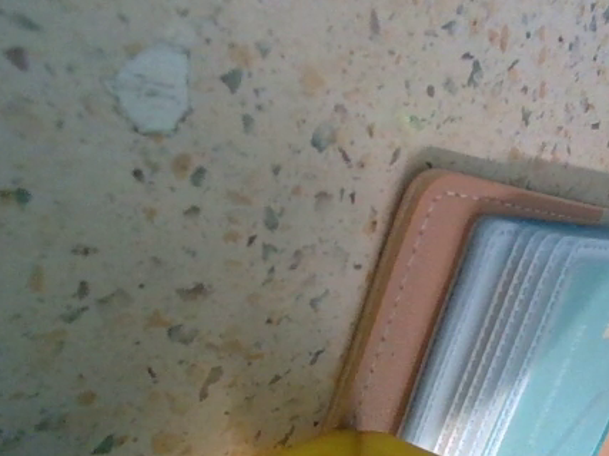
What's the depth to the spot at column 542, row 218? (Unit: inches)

Its depth is about 3.9 inches.

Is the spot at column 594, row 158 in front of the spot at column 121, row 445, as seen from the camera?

no

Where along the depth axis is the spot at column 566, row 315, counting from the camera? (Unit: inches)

4.0 inches, roughly.

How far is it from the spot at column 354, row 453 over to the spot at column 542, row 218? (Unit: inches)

Roughly 2.2 inches in a straight line.

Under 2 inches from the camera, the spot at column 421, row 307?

no

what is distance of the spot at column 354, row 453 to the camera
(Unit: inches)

It's about 3.1 inches away.

